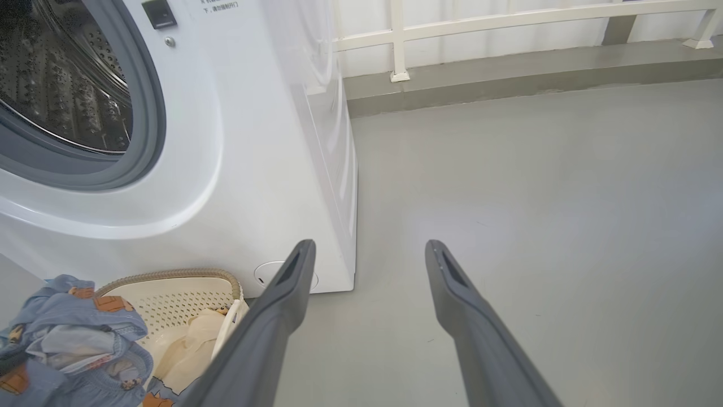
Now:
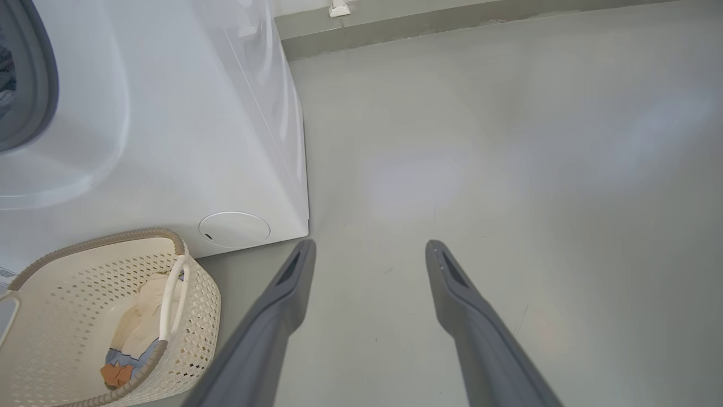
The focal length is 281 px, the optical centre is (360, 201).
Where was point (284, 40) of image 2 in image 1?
[349, 101]
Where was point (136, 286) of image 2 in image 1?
[188, 318]
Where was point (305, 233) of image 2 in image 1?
[350, 287]
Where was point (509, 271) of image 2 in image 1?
[568, 362]
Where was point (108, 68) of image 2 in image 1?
[210, 133]
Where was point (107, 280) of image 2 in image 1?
[163, 309]
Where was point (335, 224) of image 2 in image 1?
[380, 282]
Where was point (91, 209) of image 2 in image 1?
[166, 244]
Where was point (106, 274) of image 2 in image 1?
[164, 302]
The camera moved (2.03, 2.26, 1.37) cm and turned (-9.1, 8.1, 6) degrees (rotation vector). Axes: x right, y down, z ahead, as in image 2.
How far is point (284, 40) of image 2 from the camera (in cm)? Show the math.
Match in image 1: (349, 101)
Lens distortion: small
With the camera's turn undone = (349, 101) rotated by (9.1, -8.1, -6) degrees = (292, 49)
Parallax in y = 49 - 40 = 9 px, too small to triangulate
Depth by eye ≈ 88.9 cm
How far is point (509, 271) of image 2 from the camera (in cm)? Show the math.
Match in image 1: (568, 362)
Lens distortion: too large to triangulate
Depth by eye ≈ 42.9 cm
